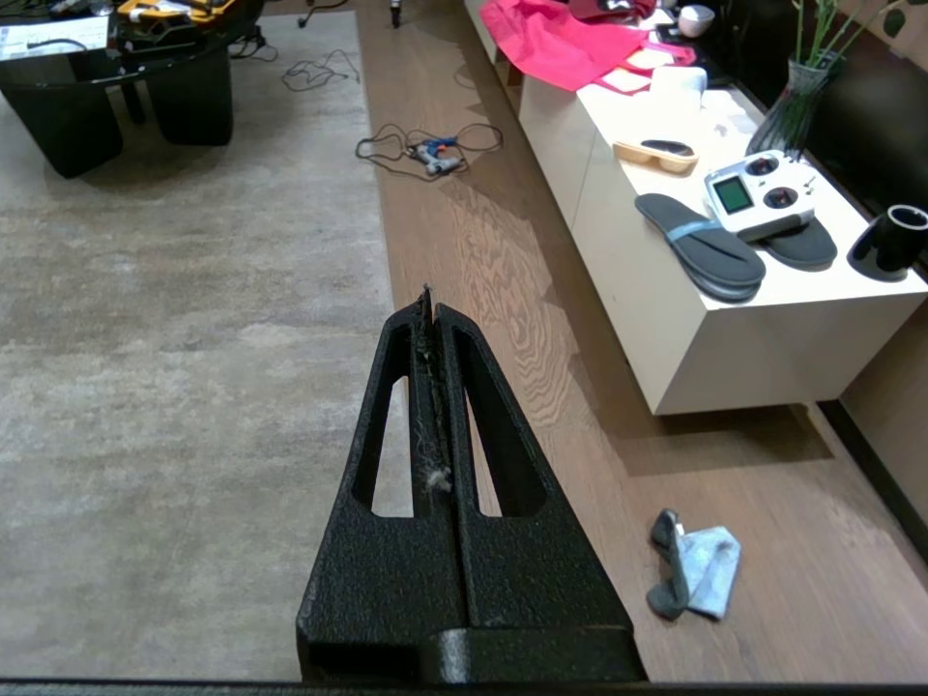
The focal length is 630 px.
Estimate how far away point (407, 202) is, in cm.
184.3
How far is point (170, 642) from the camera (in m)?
1.060
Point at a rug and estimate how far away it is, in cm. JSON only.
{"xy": [54, 443], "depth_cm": 132.4}
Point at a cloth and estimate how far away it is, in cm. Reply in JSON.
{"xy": [699, 552], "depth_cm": 107.4}
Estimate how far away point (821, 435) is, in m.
1.291
